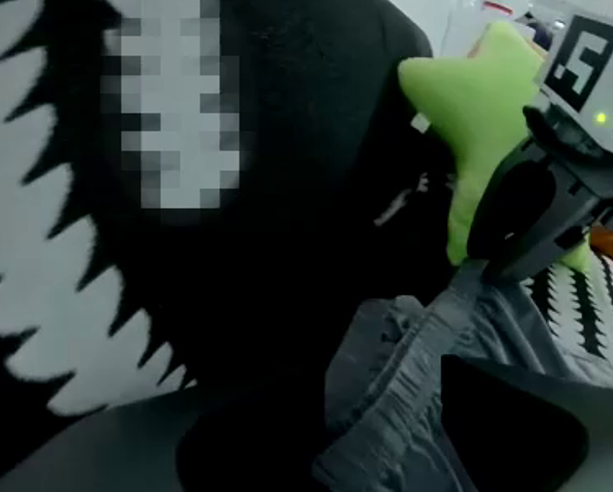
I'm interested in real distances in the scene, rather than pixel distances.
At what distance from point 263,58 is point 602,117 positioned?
0.586 ft

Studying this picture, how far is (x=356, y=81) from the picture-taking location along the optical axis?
0.188 meters

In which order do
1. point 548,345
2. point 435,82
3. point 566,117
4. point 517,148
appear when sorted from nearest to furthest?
point 566,117 < point 548,345 < point 517,148 < point 435,82

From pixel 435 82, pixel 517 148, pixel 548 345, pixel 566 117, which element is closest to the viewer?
pixel 566 117

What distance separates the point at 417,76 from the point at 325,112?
16.9 cm

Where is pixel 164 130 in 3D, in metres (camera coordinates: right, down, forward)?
(-0.058, -0.044, 0.092)

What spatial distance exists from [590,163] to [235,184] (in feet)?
0.653

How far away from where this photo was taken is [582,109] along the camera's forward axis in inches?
2.52

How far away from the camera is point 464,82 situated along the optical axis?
0.206 meters

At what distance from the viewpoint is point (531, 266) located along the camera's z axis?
12.2 cm

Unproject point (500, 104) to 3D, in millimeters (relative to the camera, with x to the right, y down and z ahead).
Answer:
(202, -159, 189)

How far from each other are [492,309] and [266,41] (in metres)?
0.228

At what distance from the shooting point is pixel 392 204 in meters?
0.308

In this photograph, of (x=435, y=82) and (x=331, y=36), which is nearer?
(x=331, y=36)

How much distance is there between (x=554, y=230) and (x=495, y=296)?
67 millimetres

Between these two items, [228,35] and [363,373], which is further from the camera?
[363,373]

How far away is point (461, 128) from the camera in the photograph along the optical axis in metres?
0.224

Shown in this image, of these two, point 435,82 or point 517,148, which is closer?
point 517,148

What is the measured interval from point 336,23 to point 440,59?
15.8cm

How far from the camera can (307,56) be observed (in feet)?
0.460

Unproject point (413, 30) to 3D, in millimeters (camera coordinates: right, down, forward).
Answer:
(142, -335, 277)

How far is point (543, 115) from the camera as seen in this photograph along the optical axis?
3.86 inches

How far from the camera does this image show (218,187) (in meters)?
0.117
